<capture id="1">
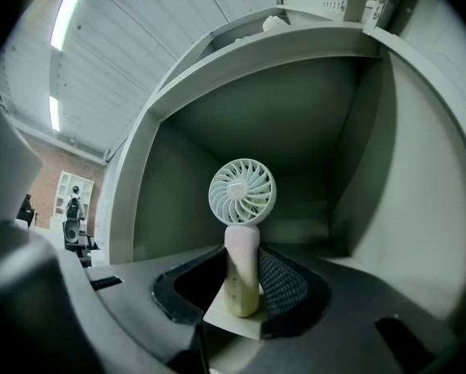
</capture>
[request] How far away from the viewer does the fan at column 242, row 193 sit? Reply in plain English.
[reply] In camera coordinates, the fan at column 242, row 193 has a depth of 10.6 cm.
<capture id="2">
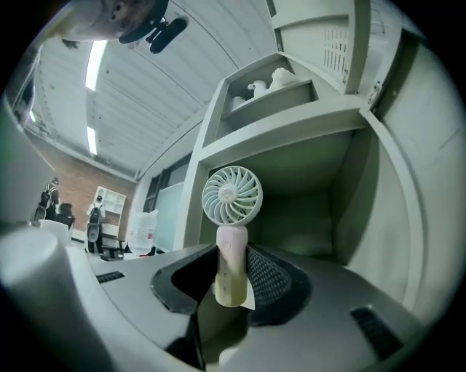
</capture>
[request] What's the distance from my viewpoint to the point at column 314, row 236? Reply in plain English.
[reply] In camera coordinates, the point at column 314, row 236 has a depth of 34.8 cm.
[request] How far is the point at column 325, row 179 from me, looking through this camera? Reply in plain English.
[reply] The distance from the camera to the point at column 325, row 179 is 27.6 cm.
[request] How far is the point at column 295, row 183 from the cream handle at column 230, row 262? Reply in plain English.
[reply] From the point at column 295, row 183 to the cream handle at column 230, row 262 it is 29.8 cm.
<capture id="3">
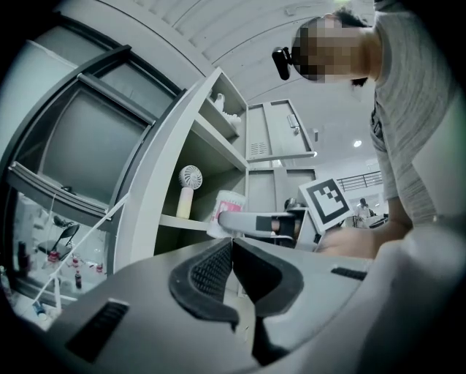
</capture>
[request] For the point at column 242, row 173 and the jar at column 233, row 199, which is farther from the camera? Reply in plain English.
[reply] Of the point at column 242, row 173 and the jar at column 233, row 199, the one sitting further away is the point at column 242, row 173.
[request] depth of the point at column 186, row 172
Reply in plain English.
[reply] Judging by eye, the point at column 186, row 172 is 25.1 cm from the camera.
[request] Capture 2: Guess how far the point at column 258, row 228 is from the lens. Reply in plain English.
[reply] The point at column 258, row 228 lies at roughly 44.5 cm from the camera.
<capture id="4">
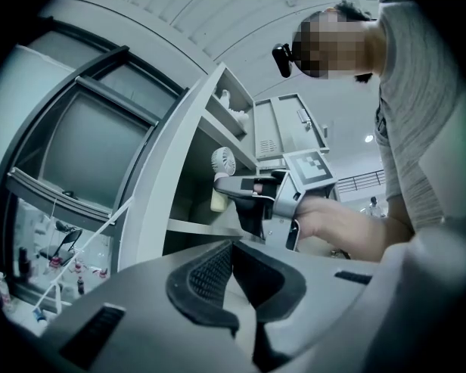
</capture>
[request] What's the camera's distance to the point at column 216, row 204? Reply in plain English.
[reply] The point at column 216, row 204 sits 20.4 cm from the camera.
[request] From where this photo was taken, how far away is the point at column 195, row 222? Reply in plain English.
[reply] The point at column 195, row 222 lies at roughly 53.1 cm from the camera.
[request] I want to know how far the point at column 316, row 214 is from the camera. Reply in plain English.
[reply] The z-distance from the camera to the point at column 316, row 214 is 13.3 cm.
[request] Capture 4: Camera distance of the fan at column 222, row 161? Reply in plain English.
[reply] The depth of the fan at column 222, row 161 is 21.4 cm.
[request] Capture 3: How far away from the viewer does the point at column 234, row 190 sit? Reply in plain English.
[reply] The scene depth at the point at column 234, row 190 is 42.5 cm.
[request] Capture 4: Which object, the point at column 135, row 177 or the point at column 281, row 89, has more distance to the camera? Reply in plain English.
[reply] Between the point at column 135, row 177 and the point at column 281, row 89, the object deeper in the scene is the point at column 281, row 89.
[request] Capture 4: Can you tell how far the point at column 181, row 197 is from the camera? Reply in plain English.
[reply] The distance between the lens and the point at column 181, row 197 is 56.4 cm.
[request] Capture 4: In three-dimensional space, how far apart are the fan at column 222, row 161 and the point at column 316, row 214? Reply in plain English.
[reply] The real-world distance between the fan at column 222, row 161 and the point at column 316, row 214 is approximately 17.7 cm.
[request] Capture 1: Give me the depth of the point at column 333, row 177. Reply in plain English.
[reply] Relative to the camera, the point at column 333, row 177 sits at a depth of 26.4 cm.
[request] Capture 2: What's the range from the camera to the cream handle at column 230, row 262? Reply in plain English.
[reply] The cream handle at column 230, row 262 appears at a camera distance of 9.1 cm.
